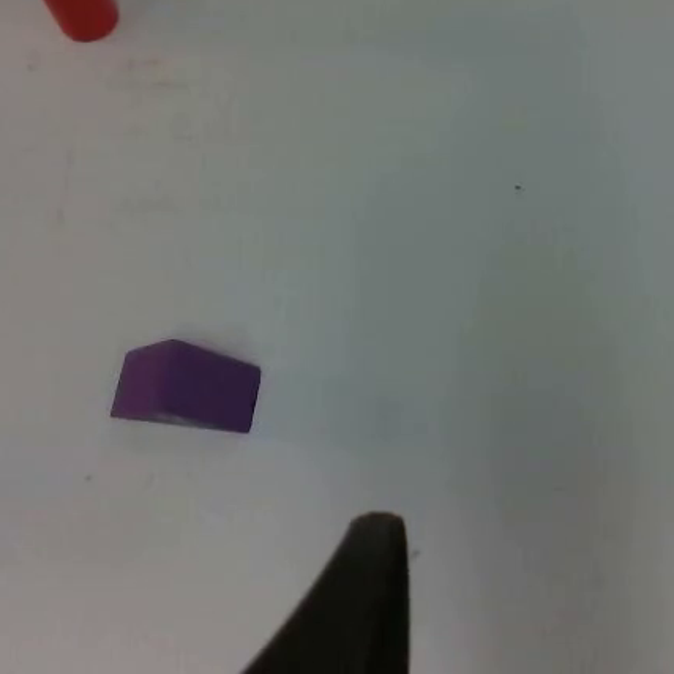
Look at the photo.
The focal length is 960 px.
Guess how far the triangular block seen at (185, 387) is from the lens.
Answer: 0.38 m
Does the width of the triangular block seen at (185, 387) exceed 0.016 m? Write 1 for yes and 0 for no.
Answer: 1
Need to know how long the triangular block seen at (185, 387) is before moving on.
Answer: 0.06 m
